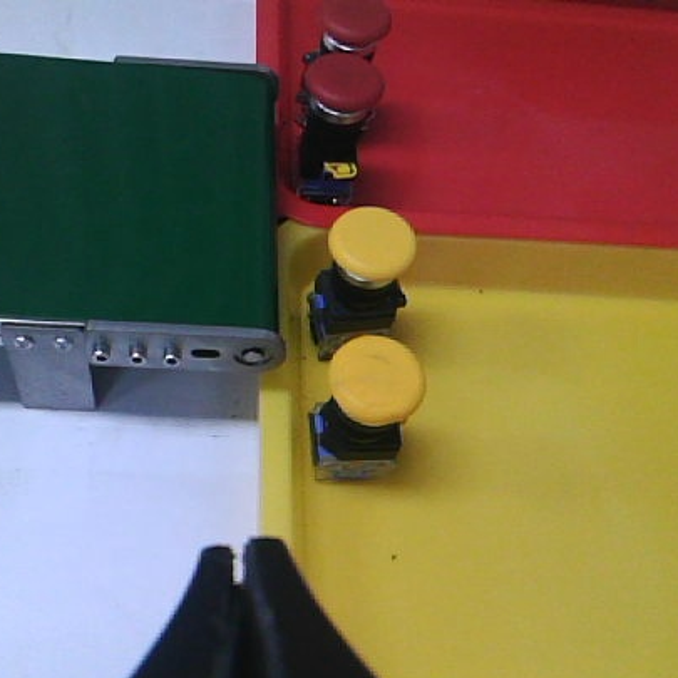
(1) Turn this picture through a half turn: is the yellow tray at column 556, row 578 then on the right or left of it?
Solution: left
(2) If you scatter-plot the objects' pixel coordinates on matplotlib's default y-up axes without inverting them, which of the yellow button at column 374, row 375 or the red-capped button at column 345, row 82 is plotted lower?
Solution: the red-capped button
